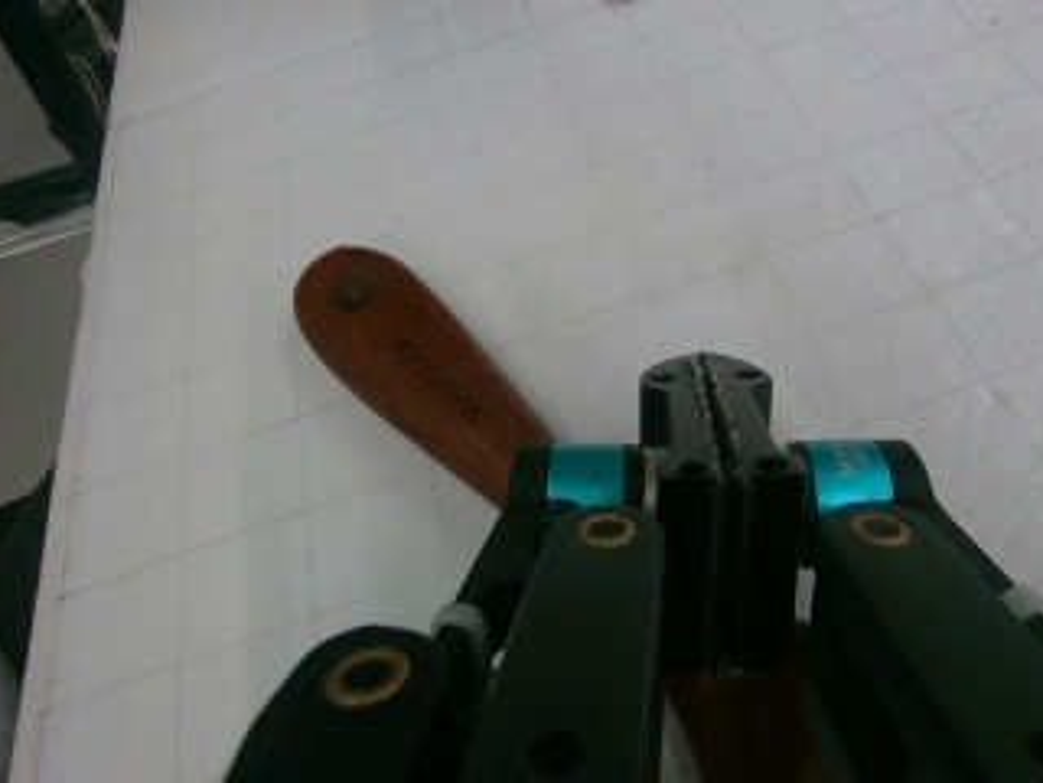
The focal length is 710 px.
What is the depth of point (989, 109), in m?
0.150
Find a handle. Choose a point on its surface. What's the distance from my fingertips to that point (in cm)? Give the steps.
Where the fingertips would meet: pixel (681, 432), depth ≈ 11.2 cm
Handle: pixel (409, 370), depth ≈ 12.3 cm
Forward = object depth - fingertip depth = 12.3 - 11.2 = 1.1 cm
Right of the fingertips ≈ -4.6 cm
Down from the fingertips ≈ -1.0 cm
Straight-line distance = sqrt(forward^2 + right^2 + down^2) = sqrt(1.1^2 + (-4.6)^2 + (-1.0)^2) = 4.8 cm
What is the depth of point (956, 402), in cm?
11.7
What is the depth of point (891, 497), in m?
0.075
